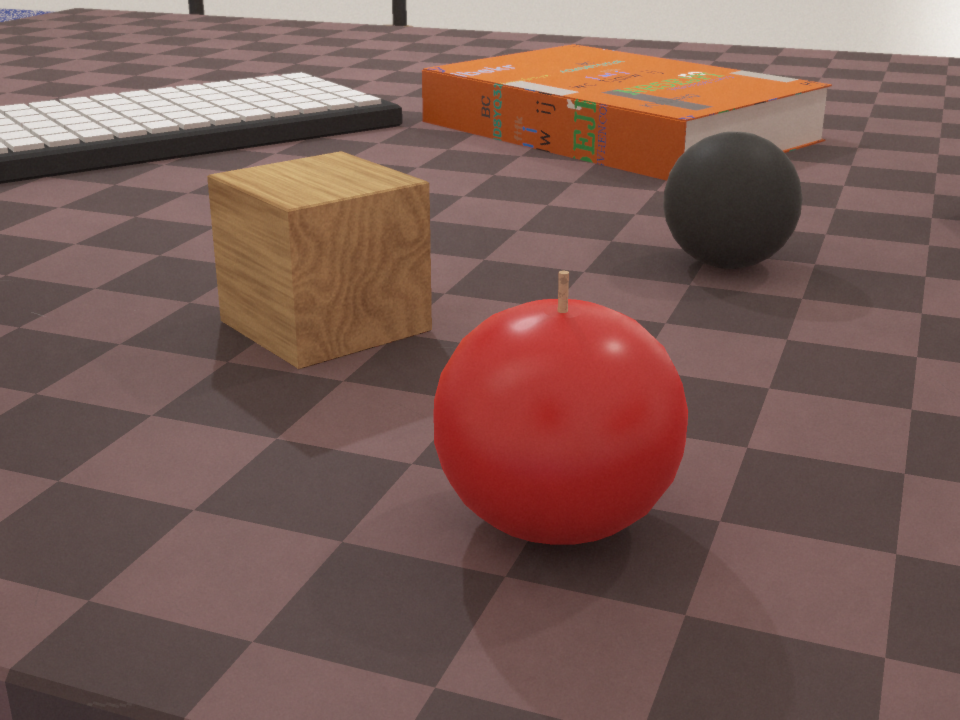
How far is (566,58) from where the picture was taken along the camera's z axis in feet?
2.58

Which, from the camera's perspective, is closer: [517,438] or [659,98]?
[517,438]

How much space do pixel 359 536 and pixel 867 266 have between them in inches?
11.45

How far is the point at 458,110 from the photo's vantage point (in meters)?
0.74

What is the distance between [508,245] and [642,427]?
10.40 inches

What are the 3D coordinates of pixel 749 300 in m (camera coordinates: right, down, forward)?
(0.106, -0.023, 0.470)

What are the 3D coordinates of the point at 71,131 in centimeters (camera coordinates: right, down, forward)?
(-23.0, -12.9, 67.1)

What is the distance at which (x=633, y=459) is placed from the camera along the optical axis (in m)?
0.28

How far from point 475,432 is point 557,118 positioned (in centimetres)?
42.9

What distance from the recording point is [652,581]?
0.958 ft

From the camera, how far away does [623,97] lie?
0.67 meters

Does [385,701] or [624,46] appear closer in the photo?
[385,701]

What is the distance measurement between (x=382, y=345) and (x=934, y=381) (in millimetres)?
190

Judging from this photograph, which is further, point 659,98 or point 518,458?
point 659,98

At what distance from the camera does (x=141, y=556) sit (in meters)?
0.30

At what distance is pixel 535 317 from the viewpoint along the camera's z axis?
0.29 m

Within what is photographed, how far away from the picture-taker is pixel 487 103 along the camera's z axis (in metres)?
0.72

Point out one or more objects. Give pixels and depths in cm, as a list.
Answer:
- ball [732, 200]: 46.9 cm
- keyboard [180, 123]: 68.6 cm
